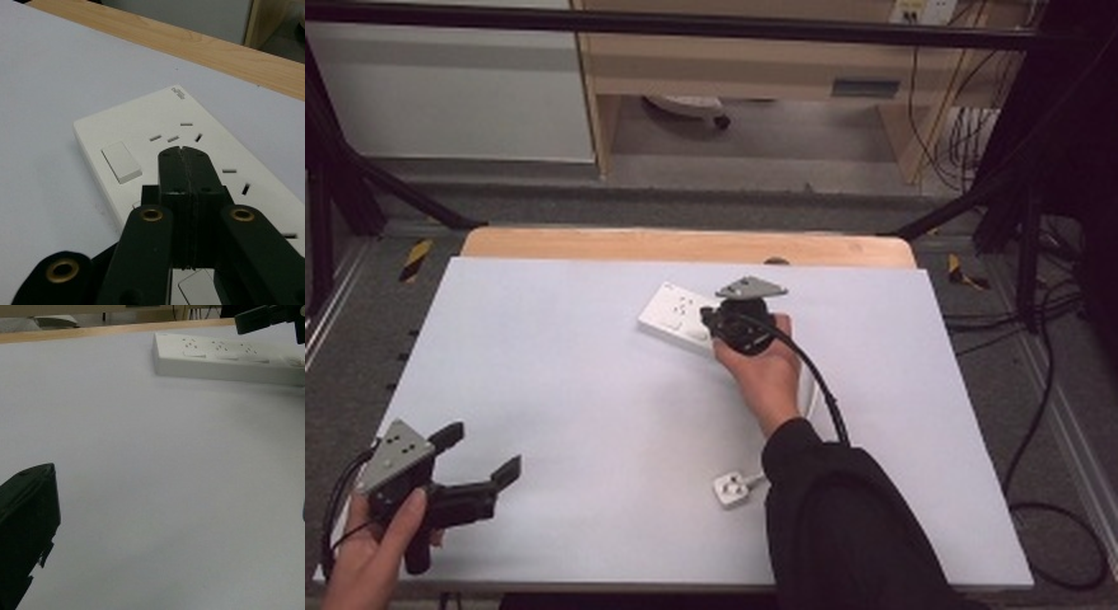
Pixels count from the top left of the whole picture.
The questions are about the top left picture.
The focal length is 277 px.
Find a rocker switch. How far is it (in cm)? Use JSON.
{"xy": [120, 160], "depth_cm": 15.9}
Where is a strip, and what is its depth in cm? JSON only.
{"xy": [142, 135], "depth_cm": 17.4}
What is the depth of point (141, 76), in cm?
25.9
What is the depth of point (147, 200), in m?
0.086
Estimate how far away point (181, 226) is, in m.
0.079
